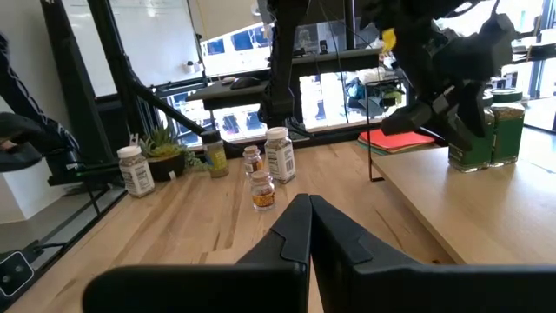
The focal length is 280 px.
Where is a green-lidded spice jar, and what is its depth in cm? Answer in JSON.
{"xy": [213, 143], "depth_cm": 64.3}
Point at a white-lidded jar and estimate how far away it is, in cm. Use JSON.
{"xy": [134, 164], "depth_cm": 58.3}
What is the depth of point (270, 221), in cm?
45.0
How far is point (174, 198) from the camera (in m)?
0.583
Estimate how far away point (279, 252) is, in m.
0.063
